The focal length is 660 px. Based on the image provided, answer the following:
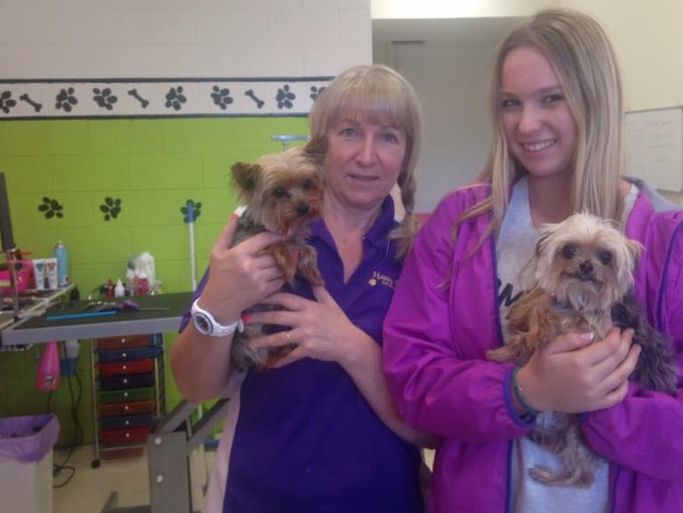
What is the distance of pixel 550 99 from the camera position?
4.19 feet

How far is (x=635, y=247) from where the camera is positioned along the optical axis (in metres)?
1.19

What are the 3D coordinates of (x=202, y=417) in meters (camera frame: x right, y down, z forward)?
(-0.65, 0.76, 3.16)

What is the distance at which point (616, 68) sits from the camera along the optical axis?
4.17ft

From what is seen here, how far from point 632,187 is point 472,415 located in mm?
571

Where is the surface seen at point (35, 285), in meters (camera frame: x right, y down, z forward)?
(-1.71, 0.16, 3.77)

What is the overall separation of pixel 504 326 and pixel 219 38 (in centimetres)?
324

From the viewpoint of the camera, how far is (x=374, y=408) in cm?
145

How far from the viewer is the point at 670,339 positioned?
1.16 metres

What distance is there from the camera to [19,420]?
3.41 metres

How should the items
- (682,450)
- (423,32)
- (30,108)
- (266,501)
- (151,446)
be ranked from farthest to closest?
1. (423,32)
2. (30,108)
3. (151,446)
4. (266,501)
5. (682,450)

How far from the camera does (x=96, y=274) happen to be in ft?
13.5

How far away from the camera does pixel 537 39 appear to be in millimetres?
1280

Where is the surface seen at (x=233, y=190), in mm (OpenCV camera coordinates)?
(-284, -176, 1760)

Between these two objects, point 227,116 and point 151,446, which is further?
point 227,116

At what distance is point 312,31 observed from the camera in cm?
403

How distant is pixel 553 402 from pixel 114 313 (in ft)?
7.69

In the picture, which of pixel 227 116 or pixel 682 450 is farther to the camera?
pixel 227 116

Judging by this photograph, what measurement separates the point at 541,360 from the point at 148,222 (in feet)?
11.0

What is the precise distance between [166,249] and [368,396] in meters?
2.95

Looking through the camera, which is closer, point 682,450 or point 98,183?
point 682,450

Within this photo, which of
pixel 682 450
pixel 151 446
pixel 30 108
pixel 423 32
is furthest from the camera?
pixel 423 32

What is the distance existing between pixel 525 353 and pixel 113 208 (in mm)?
3352
